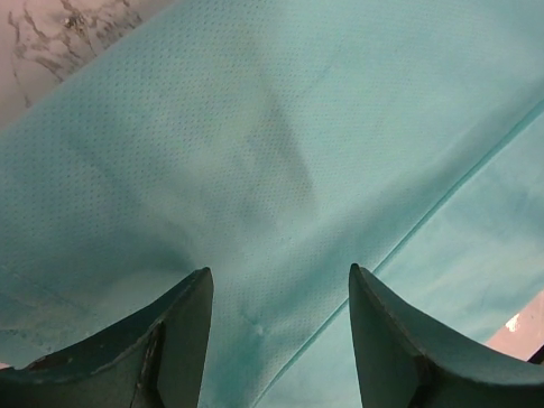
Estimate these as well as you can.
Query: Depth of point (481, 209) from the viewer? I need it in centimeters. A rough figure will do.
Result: Around 24 cm.
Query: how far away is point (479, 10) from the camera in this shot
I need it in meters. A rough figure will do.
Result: 0.17 m or so.
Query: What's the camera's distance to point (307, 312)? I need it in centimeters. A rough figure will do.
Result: Depth: 20 cm.
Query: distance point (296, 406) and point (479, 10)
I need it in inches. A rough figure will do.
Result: Close to 8 in.
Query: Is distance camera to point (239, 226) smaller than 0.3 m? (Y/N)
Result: Y
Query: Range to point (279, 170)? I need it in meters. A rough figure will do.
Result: Approximately 0.16 m.
